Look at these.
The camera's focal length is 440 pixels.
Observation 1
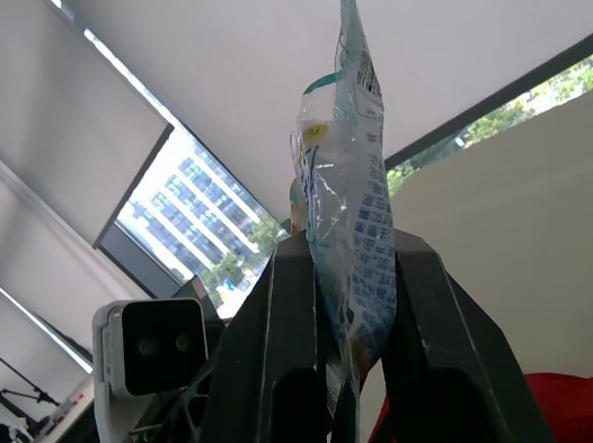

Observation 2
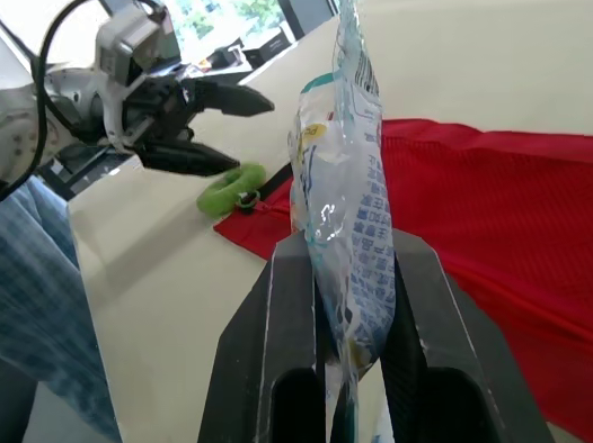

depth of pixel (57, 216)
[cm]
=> 85.0 cm
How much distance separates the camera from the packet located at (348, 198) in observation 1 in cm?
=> 6.6 cm
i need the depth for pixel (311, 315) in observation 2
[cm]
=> 6.3 cm
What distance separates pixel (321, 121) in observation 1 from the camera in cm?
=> 7.9 cm
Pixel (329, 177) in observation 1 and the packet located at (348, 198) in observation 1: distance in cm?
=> 0.5 cm
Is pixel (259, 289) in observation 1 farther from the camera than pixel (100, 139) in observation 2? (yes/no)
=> No
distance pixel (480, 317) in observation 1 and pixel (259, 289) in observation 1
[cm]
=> 3.3 cm
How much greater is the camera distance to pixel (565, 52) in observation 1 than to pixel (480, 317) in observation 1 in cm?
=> 63.7 cm
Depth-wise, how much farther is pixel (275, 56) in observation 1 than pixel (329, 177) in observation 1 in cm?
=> 98.0 cm
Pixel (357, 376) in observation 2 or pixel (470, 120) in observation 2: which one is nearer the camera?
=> Pixel (357, 376) in observation 2
